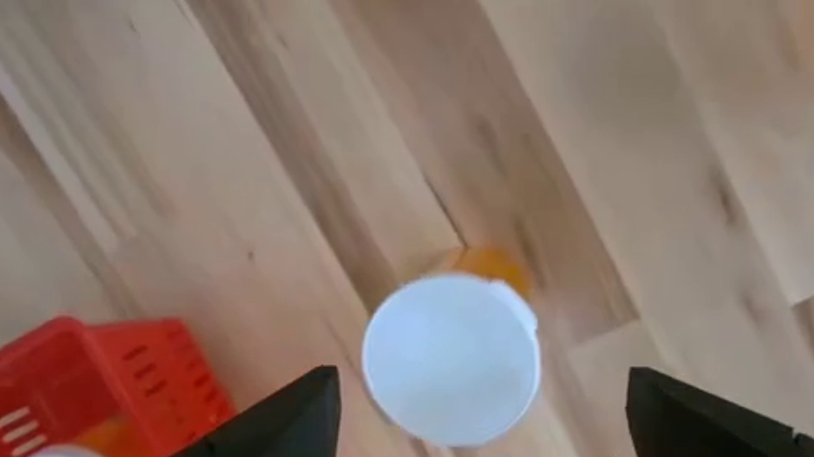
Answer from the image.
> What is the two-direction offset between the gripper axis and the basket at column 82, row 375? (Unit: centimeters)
17 left / 6 down
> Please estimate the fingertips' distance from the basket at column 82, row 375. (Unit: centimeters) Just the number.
21
